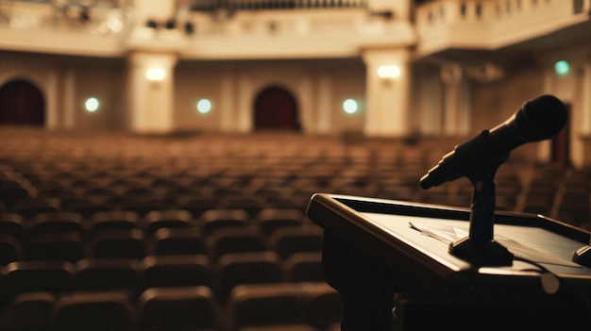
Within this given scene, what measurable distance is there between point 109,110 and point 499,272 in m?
21.9

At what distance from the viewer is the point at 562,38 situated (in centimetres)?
1314

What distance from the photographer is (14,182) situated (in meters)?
7.90

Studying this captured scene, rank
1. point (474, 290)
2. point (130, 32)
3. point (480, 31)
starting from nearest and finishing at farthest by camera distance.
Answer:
point (474, 290), point (480, 31), point (130, 32)

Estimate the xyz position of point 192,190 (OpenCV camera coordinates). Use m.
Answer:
(-1.30, 0.31, 7.93)

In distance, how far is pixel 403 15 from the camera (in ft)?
56.5

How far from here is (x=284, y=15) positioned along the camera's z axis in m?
20.1

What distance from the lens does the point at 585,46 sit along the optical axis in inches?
520

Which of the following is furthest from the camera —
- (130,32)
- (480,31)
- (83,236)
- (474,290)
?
(130,32)

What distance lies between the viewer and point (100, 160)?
1090 cm

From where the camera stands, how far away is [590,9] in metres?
8.73

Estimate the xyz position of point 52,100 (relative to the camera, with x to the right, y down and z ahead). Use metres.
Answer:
(-8.01, -2.15, 20.77)

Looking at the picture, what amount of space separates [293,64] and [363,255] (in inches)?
794

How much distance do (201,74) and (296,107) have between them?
3.45 meters

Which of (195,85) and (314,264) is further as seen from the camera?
(195,85)

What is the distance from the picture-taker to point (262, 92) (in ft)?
71.5

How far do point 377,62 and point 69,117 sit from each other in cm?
1051

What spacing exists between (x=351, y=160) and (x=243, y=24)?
33.3 feet

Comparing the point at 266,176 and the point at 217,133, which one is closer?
the point at 266,176

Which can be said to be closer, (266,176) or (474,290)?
(474,290)

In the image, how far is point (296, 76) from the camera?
2144 centimetres

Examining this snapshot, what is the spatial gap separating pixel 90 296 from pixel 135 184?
5.23 metres

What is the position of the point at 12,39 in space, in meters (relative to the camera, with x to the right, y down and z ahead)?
(-7.99, -3.57, 17.81)
